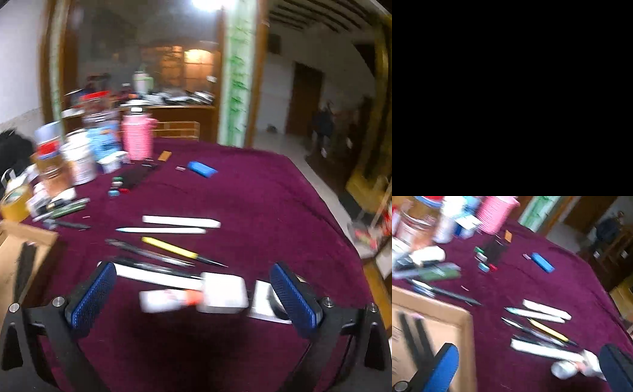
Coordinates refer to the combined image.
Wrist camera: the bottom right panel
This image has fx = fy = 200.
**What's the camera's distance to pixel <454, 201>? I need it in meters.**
0.384 m.

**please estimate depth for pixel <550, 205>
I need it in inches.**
55.1 in.

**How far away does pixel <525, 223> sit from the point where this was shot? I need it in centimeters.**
150.0 cm.

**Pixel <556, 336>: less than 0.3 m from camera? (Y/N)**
N.

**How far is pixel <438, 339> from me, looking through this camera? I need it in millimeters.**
267 mm.

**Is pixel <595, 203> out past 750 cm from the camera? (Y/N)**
N.

